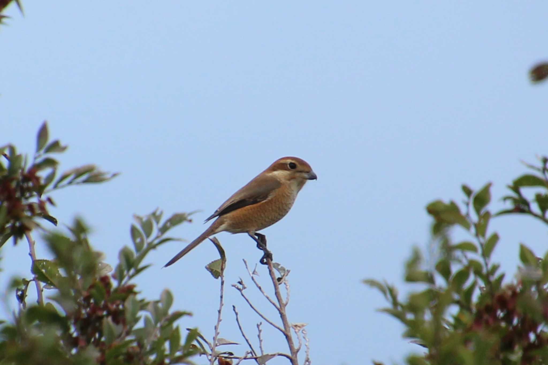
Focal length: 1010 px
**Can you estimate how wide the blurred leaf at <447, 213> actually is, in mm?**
22

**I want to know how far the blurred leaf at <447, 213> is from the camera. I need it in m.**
0.949

